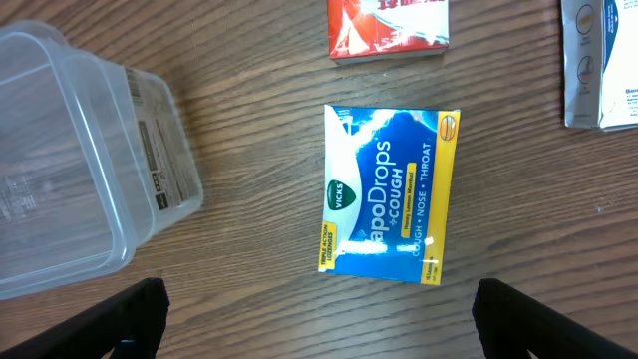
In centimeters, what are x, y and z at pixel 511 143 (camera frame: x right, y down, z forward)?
(13.0, -2.3, 21.3)

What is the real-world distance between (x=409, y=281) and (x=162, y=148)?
18.6 centimetres

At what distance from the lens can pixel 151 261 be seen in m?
0.284

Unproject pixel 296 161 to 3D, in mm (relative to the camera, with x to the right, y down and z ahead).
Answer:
(-15, -13, 243)

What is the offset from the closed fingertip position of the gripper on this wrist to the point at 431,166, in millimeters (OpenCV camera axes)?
(69, -42, 100)

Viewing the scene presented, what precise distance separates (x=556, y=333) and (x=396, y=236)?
0.144 metres

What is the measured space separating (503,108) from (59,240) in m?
0.388

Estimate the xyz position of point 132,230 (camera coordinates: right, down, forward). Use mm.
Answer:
(-96, 28, 168)

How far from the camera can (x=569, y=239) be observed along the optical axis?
215 mm

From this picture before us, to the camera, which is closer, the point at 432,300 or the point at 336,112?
the point at 336,112

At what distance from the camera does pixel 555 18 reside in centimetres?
19.7

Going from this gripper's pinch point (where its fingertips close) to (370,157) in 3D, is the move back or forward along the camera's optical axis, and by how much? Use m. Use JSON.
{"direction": "forward", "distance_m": 0.105}

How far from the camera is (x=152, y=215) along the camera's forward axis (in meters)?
0.187

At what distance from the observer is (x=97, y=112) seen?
168 mm

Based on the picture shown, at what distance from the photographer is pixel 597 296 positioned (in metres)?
0.217

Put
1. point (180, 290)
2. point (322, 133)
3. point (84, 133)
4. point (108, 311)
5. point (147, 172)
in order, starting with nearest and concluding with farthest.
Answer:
point (108, 311) < point (84, 133) < point (147, 172) < point (322, 133) < point (180, 290)

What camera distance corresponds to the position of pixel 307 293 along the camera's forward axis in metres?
0.259

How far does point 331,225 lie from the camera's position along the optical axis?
0.696 ft

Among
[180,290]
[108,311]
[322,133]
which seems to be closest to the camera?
[108,311]

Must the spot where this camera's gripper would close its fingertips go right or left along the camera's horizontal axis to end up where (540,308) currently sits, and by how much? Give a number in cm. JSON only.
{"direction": "right", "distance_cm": 5.0}

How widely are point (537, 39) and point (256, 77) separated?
0.614 ft

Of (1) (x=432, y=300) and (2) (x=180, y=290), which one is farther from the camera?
(2) (x=180, y=290)

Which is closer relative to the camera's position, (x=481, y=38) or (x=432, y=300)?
(x=481, y=38)

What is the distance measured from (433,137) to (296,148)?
98mm

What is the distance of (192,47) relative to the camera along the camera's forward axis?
24.5 centimetres

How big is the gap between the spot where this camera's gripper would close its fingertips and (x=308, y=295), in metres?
0.175

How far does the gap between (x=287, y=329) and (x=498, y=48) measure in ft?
0.852
